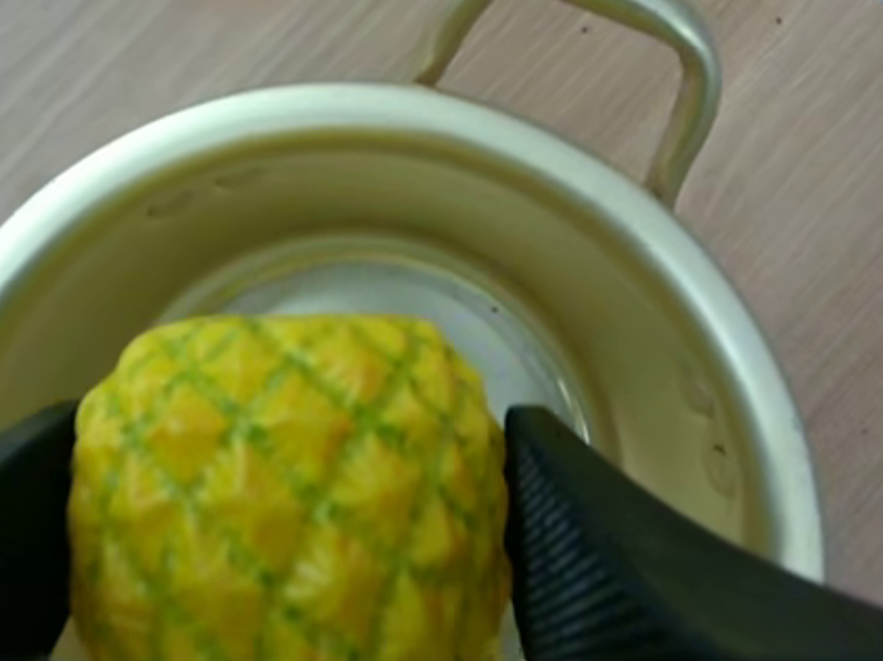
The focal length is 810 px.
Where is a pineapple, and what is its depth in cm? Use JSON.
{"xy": [291, 496], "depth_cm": 9.1}
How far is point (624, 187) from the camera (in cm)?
14.2
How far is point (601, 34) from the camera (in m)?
0.225
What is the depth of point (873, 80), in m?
0.226
